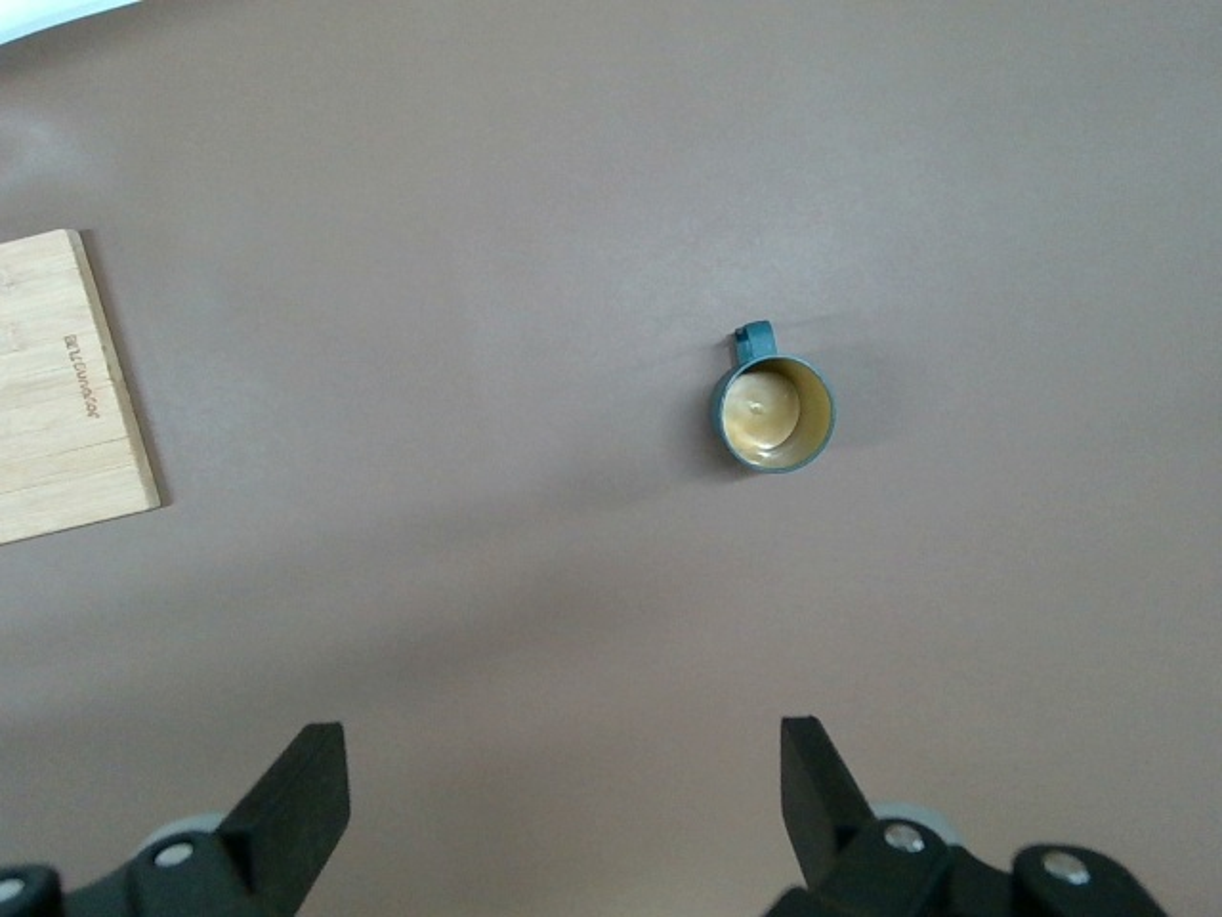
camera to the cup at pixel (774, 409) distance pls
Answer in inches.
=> 23.9 in
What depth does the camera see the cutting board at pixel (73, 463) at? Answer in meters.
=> 0.613 m
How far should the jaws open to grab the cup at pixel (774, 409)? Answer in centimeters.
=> 9.4 cm
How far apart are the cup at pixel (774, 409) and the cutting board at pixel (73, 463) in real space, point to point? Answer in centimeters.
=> 58.6 cm
